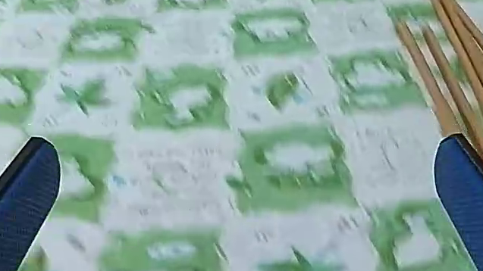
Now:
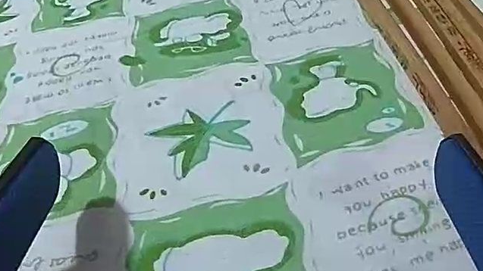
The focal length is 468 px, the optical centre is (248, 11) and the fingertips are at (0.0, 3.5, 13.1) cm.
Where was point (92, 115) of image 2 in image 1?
[200, 239]
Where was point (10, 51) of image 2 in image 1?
[109, 146]
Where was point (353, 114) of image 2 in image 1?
[436, 269]
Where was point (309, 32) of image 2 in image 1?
[405, 177]
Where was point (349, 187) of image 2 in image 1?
out of view
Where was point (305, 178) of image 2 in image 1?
out of view
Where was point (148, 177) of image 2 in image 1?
out of view
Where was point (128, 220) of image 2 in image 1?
out of view
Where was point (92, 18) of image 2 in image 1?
[197, 126]
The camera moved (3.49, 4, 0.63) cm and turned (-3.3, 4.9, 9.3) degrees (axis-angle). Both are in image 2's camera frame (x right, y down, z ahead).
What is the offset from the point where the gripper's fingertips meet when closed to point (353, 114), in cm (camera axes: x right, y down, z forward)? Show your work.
Same point in image 1: (436, 269)
Lens distortion: too large to triangulate
Depth ≈ 14.3 cm
Right of the camera ≈ 3.3 cm
Down from the camera ≈ 3.3 cm
Offset = (right, down, depth) - fingertips = (3.3, 3.3, 14.3) - (0.0, 3.5, 13.1) = (3.3, -0.2, 1.2) cm
Would closing now pinch that exact spot? maybe
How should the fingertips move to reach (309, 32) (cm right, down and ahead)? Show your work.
Same point in image 1: (405, 177)
Lens distortion: too large to triangulate
Depth ≈ 17.8 cm
Right of the camera = (x - centre x) * depth / focal length = (309 - 248) * 17.8 / 468 = 2.3 cm
Down from the camera = (y - centre y) * depth / focal length = (32 - 11) * 17.8 / 468 = 0.8 cm
Offset = (right, down, depth) - fingertips = (2.3, 0.8, 17.8) - (0.0, 3.5, 13.1) = (2.3, -2.7, 4.7) cm
Would closing now pinch that exact spot? no
